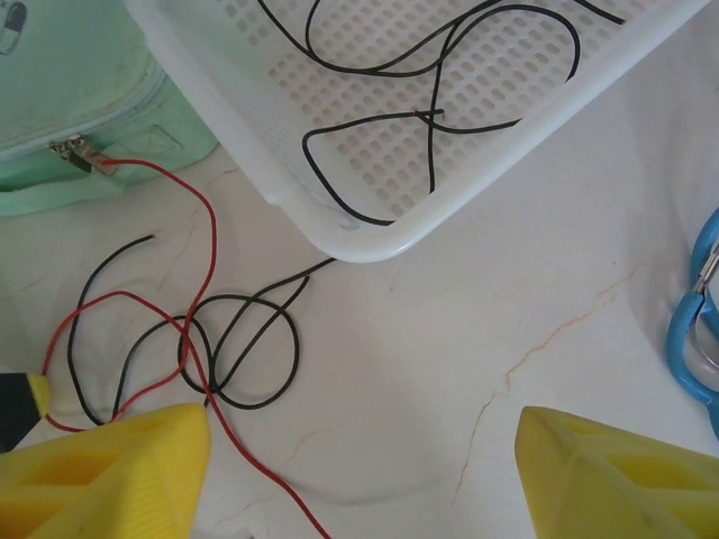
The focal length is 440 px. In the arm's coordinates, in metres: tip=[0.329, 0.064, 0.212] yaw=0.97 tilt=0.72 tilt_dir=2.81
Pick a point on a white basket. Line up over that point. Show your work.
White basket: at (337, 237)
Going straight down, the gripper lands at: (433, 388)
Error right in the image ≈ -0.034 m
Error up in the image ≈ 0.071 m
Image right, in the arm's axes = (cos(yaw), sin(yaw)) = (cos(0.97), sin(0.97)) = (0.565, 0.825)
Image up, in the arm's axes = (-sin(yaw), cos(yaw)) = (-0.825, 0.565)
Move = error right × image right + error up × image up = -0.034 × (0.565, 0.825) + 0.071 × (-0.825, 0.565) = (-0.078, 0.012) m
Goal = tip + move = (0.329, 0.064) + (-0.078, 0.012) = (0.251, 0.076) m
Length of the move = √((-0.078)² + 0.012²) = 0.079 m
Lined up before the move (within 0.02 m)? 0.079 ≥ 0.02, so no
